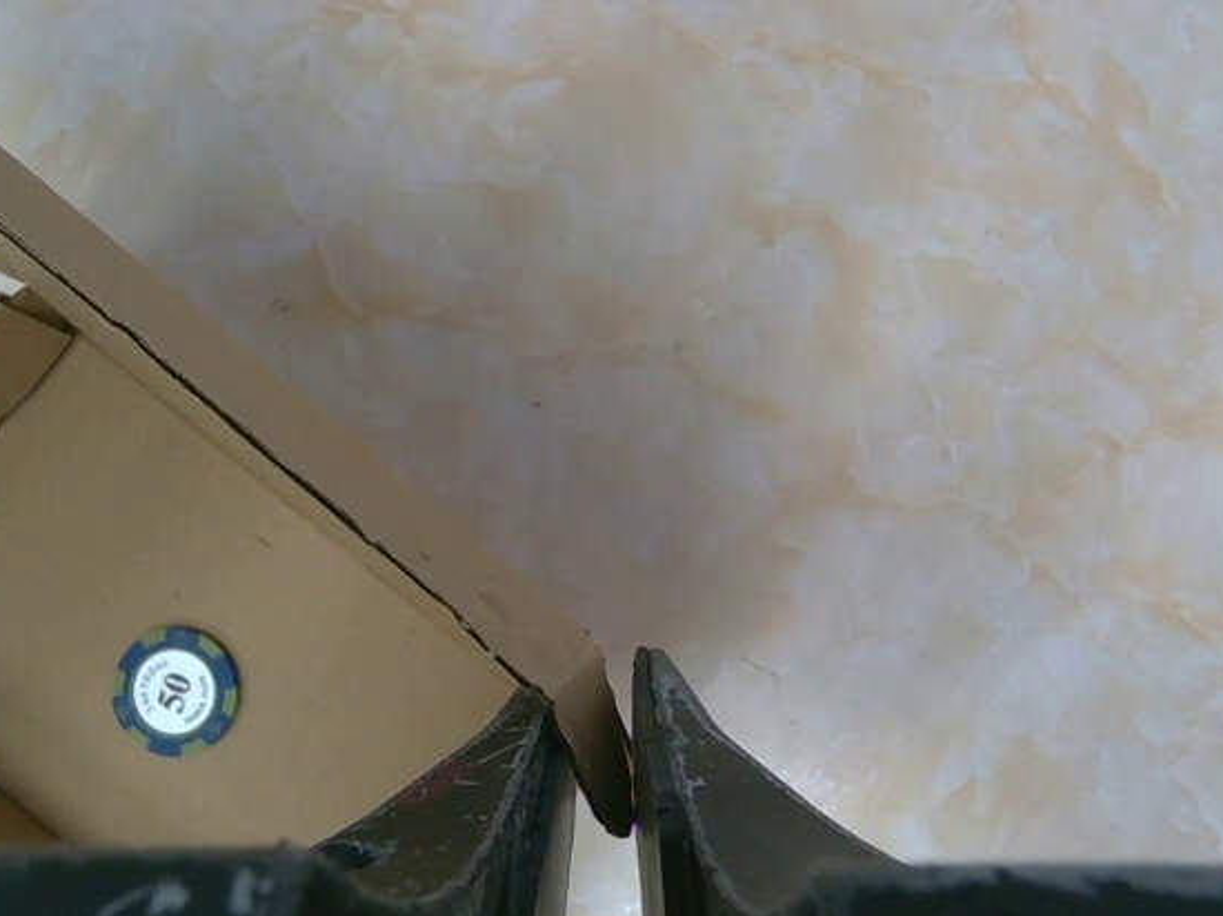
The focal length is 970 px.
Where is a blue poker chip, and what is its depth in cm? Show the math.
Pixel: (174, 690)
Edge pixels: (176, 625), (176, 757)
Size in pixels = 757 − 625 = 132 px
Actual size ≈ 4.0 cm
Depth = focal length × actual size / size in pixels = 970 × 4.0 / 132 = 29.4 cm
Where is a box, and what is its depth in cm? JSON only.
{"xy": [107, 490], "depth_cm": 29.4}
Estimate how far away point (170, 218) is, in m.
0.303
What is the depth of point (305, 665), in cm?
29.4
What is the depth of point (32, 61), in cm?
30.6
